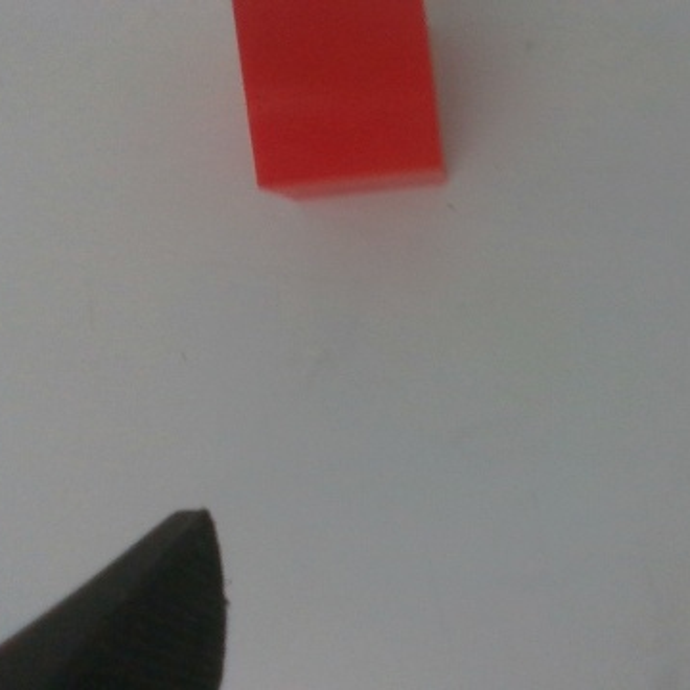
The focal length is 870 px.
Prompt: The gripper needs to line up with the red cube; what side-to-side move does that take, in centimeters? Use a full sentence.
Response: Seen from the wrist camera, the red cube is offset from the fingertips by 3.7 cm to the left.

Prompt: If I want the jaws centered on the red cube vertically in the wrist view, how far up or down do I go, in centimeters? Use a full sentence.
Response: From the hand camera's perspective, the red cube is offset from the gripper centerline by 5.6 cm up.

Prompt: how far forward along the gripper's axis is the red cube relative to the finger tips
[centimeters] Use a full sentence.
Response: Along where the gripper points, the separation between its tips and the red cube is 14.1 cm.

